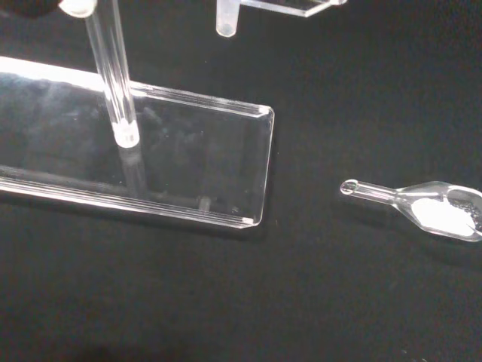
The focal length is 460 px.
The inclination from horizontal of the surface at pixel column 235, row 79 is 0°.
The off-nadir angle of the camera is 27°.
